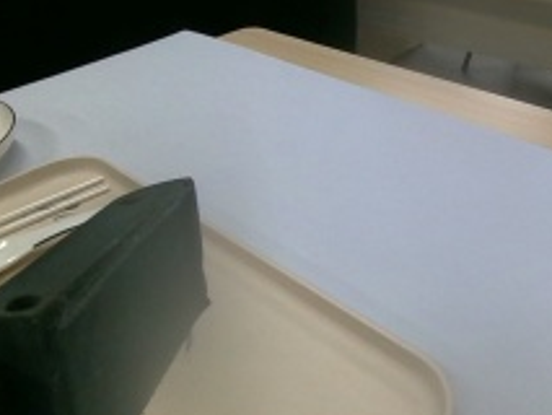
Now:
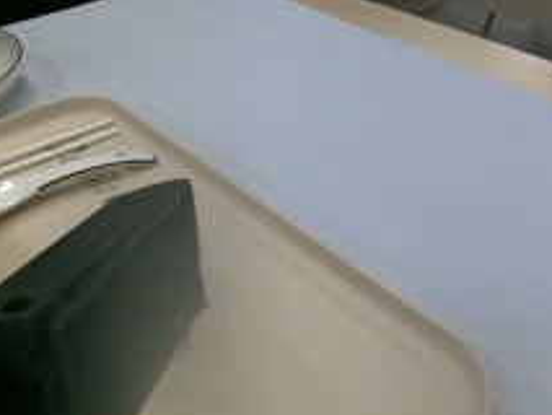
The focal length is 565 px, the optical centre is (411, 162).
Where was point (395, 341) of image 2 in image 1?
[366, 365]
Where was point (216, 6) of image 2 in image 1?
[197, 65]
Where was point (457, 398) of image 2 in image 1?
[422, 412]
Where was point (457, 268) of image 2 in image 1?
[423, 296]
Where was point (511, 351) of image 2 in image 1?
[472, 368]
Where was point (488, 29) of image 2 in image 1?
[466, 69]
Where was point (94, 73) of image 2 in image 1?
[84, 135]
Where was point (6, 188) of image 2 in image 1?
[4, 246]
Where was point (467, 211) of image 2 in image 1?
[433, 243]
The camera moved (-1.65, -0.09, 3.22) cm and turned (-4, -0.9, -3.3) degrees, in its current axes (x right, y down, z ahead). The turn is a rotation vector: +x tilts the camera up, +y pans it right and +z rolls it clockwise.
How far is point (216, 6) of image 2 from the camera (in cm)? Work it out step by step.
In image 1: (197, 65)
Lens distortion: small
Without the rotation = (197, 65) rotated by (4, 0.9, 3.3) degrees = (211, 12)
Shift in y = 12 - 6 = 6 px, too small to triangulate
Depth ~ 59.7 cm
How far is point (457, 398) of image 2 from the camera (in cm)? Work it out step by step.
In image 1: (422, 412)
Lens distortion: small
Without the rotation = (422, 412) rotated by (4, 0.9, 3.3) degrees = (418, 367)
Shift in x = 418 - 457 = -39 px
Pixels from centre = 418 - 411 = 7 px
Depth = (focal length * move right - pixels from centre * move ahead) / shift = (565 * (-1.65) - 7 * 3.22) / (-39) = (-932.25 - 22.54) / (-39) = -954.79 / (-39) = 24.5 cm
